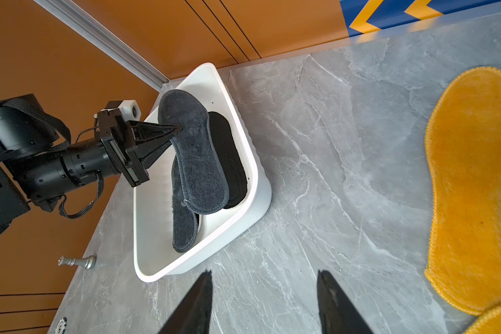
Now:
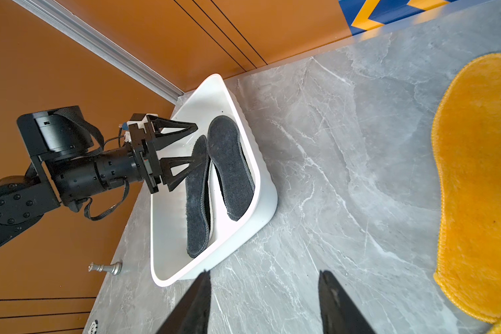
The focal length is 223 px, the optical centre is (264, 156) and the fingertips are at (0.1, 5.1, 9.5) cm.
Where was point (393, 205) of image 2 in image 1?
[387, 205]
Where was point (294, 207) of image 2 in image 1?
[287, 203]
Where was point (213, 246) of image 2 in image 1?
[204, 241]
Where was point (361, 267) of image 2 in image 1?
[355, 263]
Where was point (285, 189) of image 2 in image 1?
[278, 185]
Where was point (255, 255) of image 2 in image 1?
[246, 250]
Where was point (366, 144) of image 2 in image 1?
[362, 144]
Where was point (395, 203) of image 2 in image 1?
[389, 202]
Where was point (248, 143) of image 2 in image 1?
[241, 137]
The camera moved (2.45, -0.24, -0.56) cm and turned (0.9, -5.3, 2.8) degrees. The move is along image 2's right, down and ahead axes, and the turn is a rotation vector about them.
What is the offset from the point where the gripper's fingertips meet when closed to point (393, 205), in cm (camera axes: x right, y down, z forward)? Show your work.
Same point in image 1: (387, 205)
Lens distortion: small
Without the rotation = (387, 205) rotated by (-0.9, 5.3, -2.8) degrees = (418, 205)
Shift in x = 418 − 393 = 25 px
Pixels from centre = 418 − 264 = 154 px
Depth = (focal length × move right − pixels from centre × move ahead) / shift = (223 × 2.45 − 154 × (-0.56)) / 25 = (546.35 − (-86.24)) / 25 = 632.59 / 25 = 25.3 cm
Right of the camera ≈ 14.7 cm
Down from the camera ≈ 5.2 cm
Offset = (right, down, depth) − fingertips = (14.7, 5.2, 25.3) − (0.1, 5.1, 9.5) = (14.6, 0.1, 15.8) cm
Between the fingers? no
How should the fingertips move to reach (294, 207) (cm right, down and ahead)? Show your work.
Same point in image 1: (287, 203)
Lens distortion: small
Without the rotation = (287, 203) rotated by (-0.9, 5.3, -2.8) degrees = (311, 206)
Shift in x = 311 − 294 = 17 px
Pixels from centre = 311 − 264 = 47 px
Depth = (focal length × move right − pixels from centre × move ahead) / shift = (223 × 2.45 − 47 × (-0.56)) / 17 = (546.35 − (-26.32)) / 17 = 572.67 / 17 = 33.7 cm
Right of the camera ≈ 4.5 cm
Down from the camera ≈ 7.1 cm
Offset = (right, down, depth) − fingertips = (4.5, 7.1, 33.7) − (0.1, 5.1, 9.5) = (4.4, 2.0, 24.2) cm
Between the fingers? no
